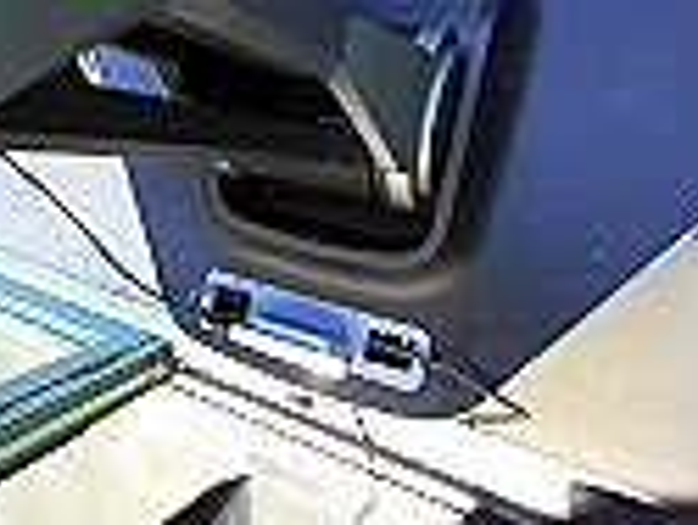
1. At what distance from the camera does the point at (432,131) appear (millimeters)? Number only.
316
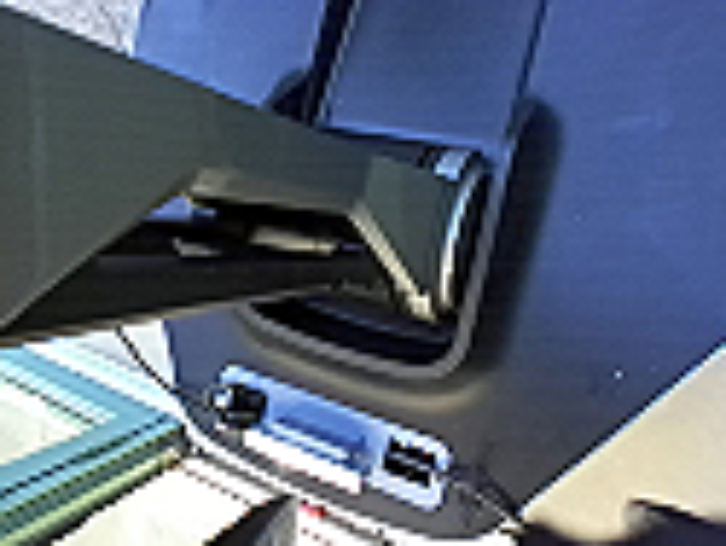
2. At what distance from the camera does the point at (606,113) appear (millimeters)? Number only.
362
